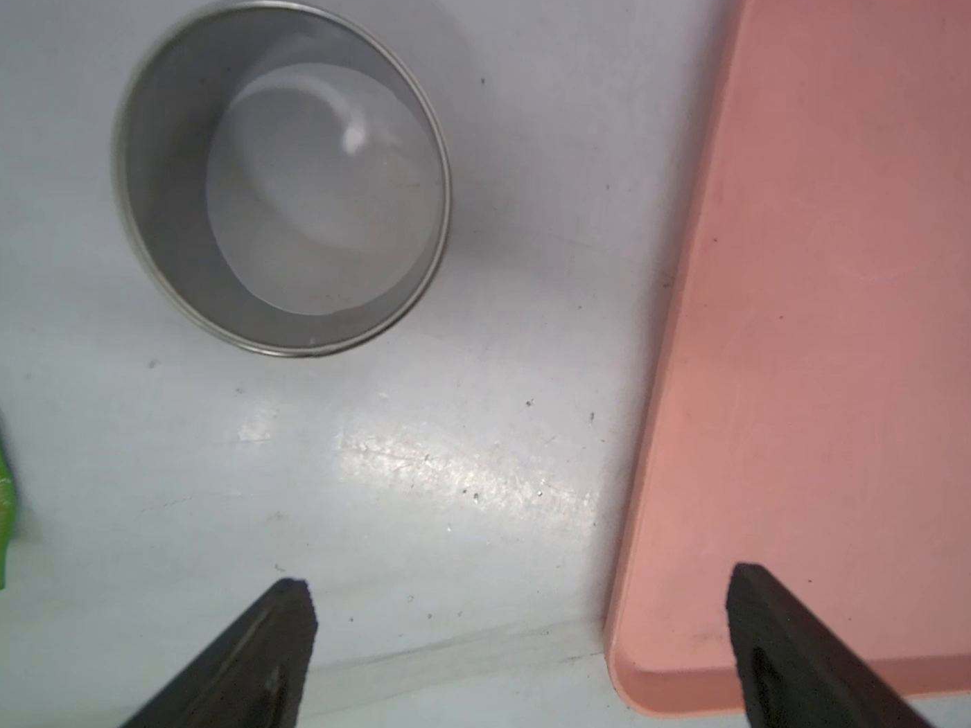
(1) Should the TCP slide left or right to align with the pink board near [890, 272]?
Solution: right
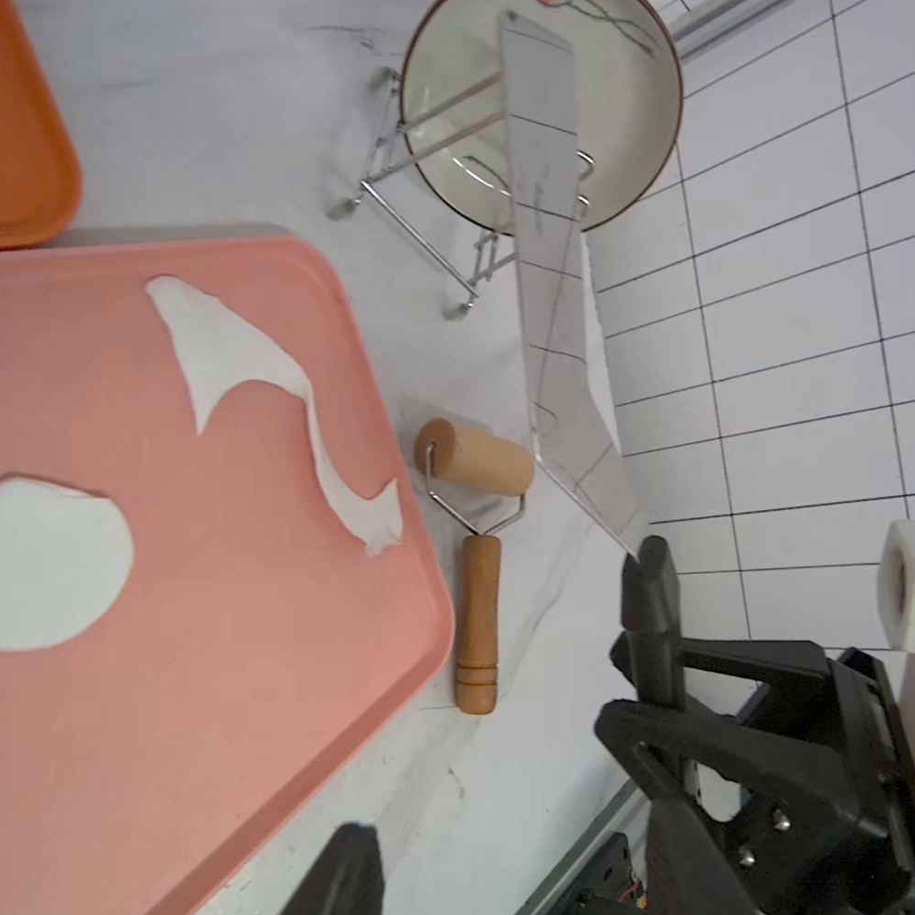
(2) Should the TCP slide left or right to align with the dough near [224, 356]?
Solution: left
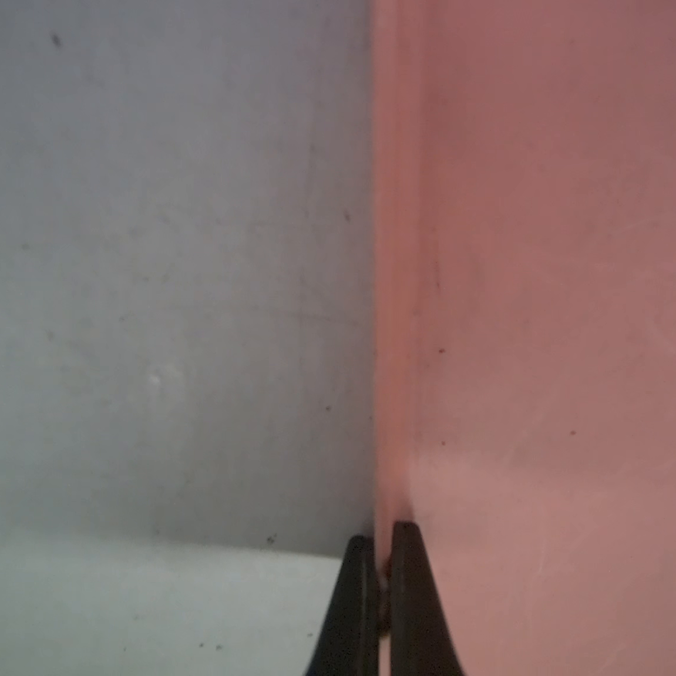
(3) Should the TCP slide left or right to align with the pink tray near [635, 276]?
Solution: right
